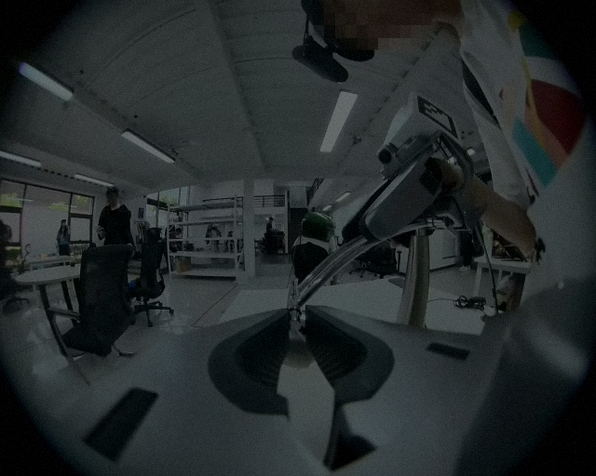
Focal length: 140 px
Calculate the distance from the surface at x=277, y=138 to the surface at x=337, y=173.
2.05 m
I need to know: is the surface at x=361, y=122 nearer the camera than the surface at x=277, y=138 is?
yep
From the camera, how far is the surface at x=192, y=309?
1.59 m
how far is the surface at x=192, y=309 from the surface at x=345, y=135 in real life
3.93 m
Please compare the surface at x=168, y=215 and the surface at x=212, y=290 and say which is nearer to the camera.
the surface at x=212, y=290
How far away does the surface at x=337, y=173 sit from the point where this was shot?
3.73 m
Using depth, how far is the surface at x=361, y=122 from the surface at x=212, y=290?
4.04 m
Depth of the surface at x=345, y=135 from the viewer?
2.30 m
